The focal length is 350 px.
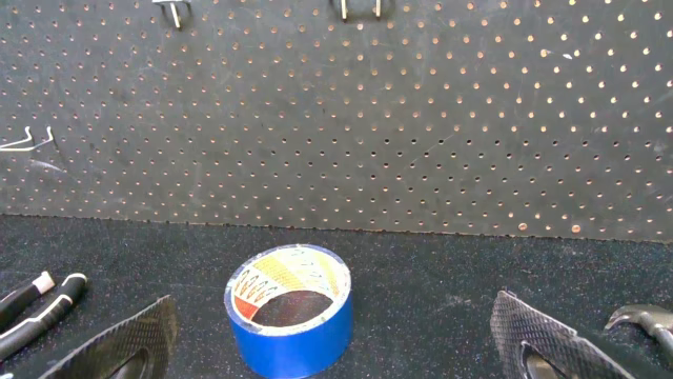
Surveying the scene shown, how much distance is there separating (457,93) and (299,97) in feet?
0.48

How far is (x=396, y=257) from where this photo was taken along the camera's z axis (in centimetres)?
34.4

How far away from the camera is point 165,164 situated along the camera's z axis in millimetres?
383

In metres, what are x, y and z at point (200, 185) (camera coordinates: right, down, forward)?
(-0.152, -0.008, 0.389)

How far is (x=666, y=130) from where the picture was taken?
29.8 centimetres

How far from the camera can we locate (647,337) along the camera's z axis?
253mm

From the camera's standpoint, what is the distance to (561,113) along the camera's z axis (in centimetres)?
30.5

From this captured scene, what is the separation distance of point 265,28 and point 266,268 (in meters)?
0.21

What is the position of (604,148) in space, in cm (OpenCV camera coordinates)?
(24.6, -4.0, 31.2)

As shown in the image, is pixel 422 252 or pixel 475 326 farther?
pixel 422 252

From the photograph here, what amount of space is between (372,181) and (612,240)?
25.1cm

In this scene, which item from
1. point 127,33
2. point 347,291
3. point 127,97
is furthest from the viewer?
point 127,97

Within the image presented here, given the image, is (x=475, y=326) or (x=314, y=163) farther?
(x=314, y=163)

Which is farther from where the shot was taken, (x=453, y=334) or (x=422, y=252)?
(x=422, y=252)

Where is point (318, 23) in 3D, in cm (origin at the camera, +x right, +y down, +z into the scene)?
(-1.5, -14.9, 30.2)

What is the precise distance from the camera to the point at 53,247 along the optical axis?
0.38 metres

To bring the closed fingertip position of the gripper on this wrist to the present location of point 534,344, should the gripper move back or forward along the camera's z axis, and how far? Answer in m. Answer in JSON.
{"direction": "back", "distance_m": 0.021}

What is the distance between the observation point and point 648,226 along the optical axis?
33.5cm

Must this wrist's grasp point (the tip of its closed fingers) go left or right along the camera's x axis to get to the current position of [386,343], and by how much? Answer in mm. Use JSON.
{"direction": "right", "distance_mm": 39}

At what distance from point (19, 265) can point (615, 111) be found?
1.961 feet

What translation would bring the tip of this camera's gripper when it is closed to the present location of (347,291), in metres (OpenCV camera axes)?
(0.009, 0.041, 0.153)

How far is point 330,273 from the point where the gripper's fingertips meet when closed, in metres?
0.19

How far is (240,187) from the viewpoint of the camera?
0.38m

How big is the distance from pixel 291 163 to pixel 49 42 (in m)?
0.27

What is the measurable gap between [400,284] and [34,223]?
1.486 ft

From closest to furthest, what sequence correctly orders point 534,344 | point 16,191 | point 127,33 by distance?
point 534,344 → point 127,33 → point 16,191

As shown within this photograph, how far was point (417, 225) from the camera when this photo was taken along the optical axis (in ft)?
1.22
